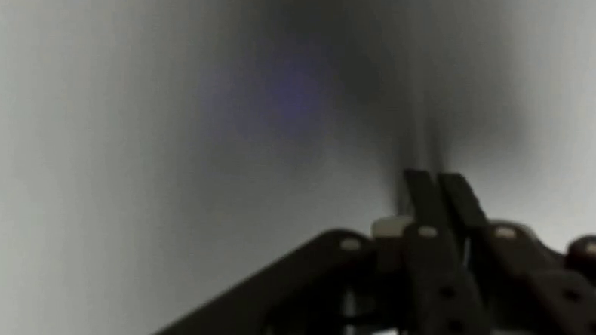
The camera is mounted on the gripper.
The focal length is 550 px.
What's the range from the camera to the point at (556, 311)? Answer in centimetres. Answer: around 9.2 cm
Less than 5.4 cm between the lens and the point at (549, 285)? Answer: no
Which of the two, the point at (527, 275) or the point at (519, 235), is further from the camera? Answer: the point at (519, 235)
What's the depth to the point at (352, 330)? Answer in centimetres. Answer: around 12.4 cm
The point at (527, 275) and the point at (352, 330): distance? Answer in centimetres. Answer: around 4.1 cm
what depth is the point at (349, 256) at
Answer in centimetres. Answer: around 11.6 cm
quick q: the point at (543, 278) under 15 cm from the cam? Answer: yes
